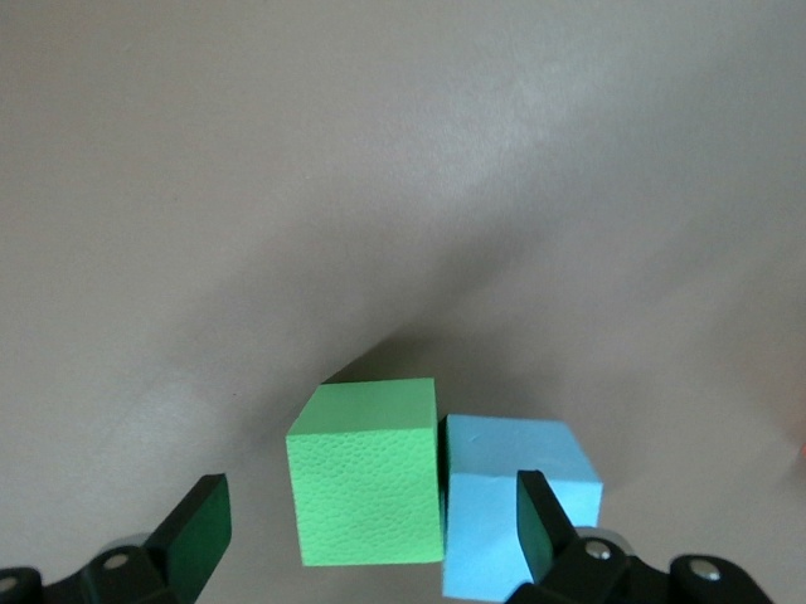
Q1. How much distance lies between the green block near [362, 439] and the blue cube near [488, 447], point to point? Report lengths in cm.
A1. 6.2 centimetres.

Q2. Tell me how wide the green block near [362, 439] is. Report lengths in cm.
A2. 5.9 centimetres.

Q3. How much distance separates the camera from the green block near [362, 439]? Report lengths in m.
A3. 0.195 metres.

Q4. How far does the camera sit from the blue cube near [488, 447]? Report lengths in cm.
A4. 22.1 centimetres.

